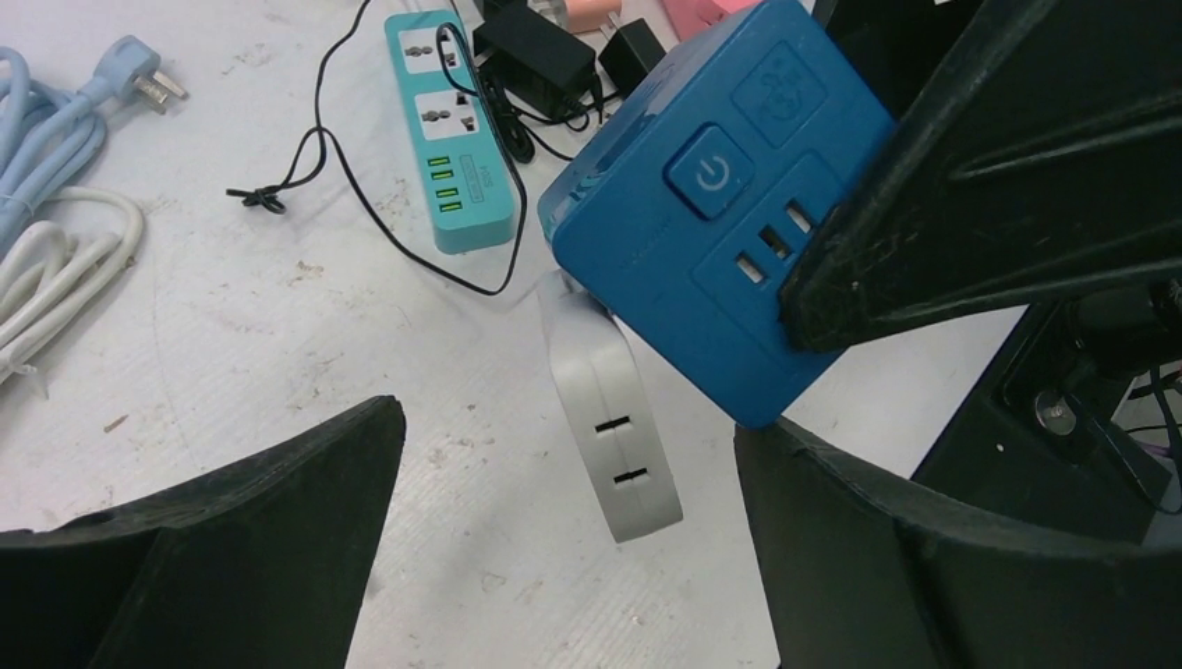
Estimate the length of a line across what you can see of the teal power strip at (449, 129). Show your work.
True size: about 4.6 cm
Endpoints: (413, 138), (487, 120)
Apparent size = sqrt((487 - 413)^2 + (138 - 120)^2) = 76 px
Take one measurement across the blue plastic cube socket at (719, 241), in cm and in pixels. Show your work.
True size: about 5.7 cm
Endpoints: (639, 333), (860, 83)
Apparent size = sqrt((860 - 639)^2 + (333 - 83)^2) = 334 px
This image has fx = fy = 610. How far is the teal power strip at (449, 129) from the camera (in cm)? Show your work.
Depth = focal length * true size / apparent size = 610 * 4.6 / 76 = 36.9 cm
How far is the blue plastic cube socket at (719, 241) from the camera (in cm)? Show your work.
Depth = focal length * true size / apparent size = 610 * 5.7 / 334 = 10.4 cm
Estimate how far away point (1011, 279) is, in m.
0.104
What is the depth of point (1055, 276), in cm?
10.2
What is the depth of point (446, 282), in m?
0.368
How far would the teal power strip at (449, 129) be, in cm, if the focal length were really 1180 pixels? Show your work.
Depth = focal length * true size / apparent size = 1180 * 4.6 / 76 = 71.4 cm
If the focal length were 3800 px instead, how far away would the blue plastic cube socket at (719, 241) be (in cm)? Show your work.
Depth = focal length * true size / apparent size = 3800 * 5.7 / 334 = 64.9 cm
